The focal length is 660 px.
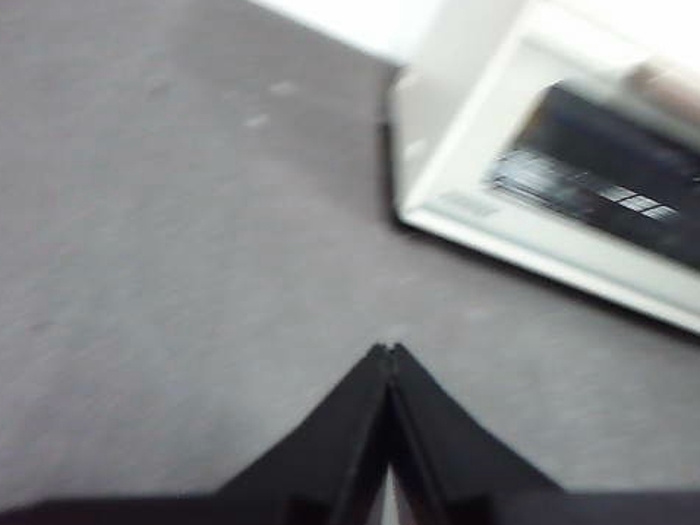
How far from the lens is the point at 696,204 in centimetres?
46.2

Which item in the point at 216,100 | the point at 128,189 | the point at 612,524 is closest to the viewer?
the point at 612,524

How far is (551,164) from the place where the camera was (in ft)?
1.449

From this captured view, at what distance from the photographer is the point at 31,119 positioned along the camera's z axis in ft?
1.366

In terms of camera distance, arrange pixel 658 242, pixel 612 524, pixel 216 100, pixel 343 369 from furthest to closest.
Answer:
pixel 216 100, pixel 658 242, pixel 343 369, pixel 612 524

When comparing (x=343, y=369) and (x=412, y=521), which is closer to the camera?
(x=412, y=521)

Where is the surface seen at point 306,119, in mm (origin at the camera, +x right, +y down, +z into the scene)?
(-37, -124, 571)

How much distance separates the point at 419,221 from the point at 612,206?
13.8cm

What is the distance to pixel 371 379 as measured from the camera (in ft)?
0.368

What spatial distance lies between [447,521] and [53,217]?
0.340 m

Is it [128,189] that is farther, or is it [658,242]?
[658,242]

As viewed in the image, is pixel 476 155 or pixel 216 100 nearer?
pixel 476 155

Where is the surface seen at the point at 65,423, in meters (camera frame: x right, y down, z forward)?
(-0.116, 0.065, 0.283)

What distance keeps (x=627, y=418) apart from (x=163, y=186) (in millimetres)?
340

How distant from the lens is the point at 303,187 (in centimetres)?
48.9

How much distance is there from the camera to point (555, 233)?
0.478 m

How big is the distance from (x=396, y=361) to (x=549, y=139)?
347mm

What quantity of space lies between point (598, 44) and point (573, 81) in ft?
0.085

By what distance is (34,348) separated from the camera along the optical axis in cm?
30.2

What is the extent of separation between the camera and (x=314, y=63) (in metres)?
0.666

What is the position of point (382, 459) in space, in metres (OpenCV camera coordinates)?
(0.006, 0.033, 0.113)

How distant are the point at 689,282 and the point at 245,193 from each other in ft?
1.133

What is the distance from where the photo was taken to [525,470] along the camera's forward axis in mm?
84
